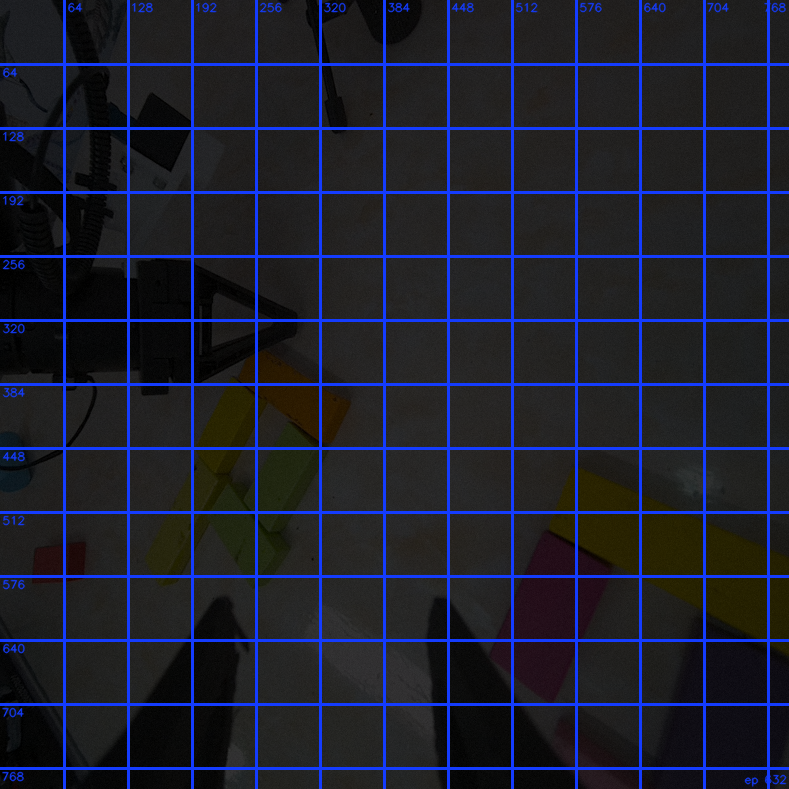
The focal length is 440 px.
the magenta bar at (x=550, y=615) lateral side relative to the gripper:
right
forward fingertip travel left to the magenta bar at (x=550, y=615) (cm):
6.8
